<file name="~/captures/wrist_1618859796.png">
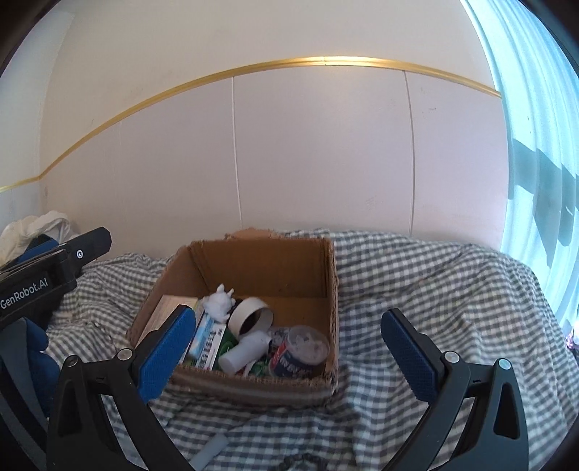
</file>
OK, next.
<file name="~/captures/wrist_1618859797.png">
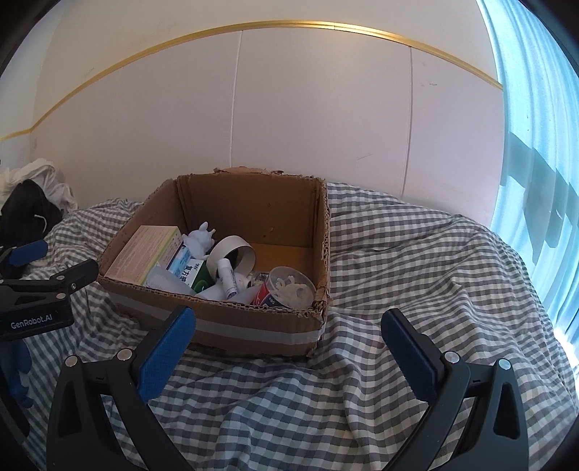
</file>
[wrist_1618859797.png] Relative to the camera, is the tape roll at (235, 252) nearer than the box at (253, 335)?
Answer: No.
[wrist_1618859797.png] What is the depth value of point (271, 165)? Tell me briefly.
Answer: Somewhere near 46.9cm.
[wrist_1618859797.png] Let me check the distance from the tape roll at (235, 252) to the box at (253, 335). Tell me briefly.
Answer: Close to 16.5cm.
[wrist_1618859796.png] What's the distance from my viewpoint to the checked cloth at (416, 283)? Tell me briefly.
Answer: That's 35.8cm.
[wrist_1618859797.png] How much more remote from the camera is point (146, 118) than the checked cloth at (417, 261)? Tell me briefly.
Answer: My estimate is 10.7cm.
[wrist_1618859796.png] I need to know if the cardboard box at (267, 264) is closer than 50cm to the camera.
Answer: Yes.
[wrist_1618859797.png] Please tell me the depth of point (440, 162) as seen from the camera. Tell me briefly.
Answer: Maybe 41.6cm.
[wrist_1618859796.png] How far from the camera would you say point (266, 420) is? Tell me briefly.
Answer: Its depth is about 23.7cm.
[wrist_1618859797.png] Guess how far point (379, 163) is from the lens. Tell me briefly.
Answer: Looks like 44.1cm.
